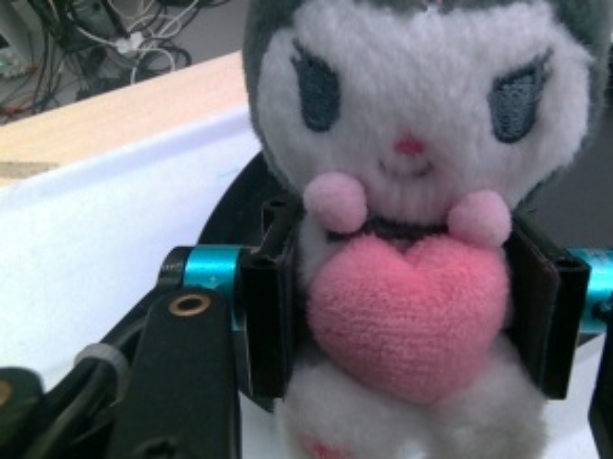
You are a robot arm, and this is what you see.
1. is the fuzzy pink heart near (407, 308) narrow enough for a gripper opening of 10 millimeters? Format: JSON
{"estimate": false}
2. relative to the fuzzy pink heart, is the small plush toy down or up in the photo
Format: JSON
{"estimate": "up"}
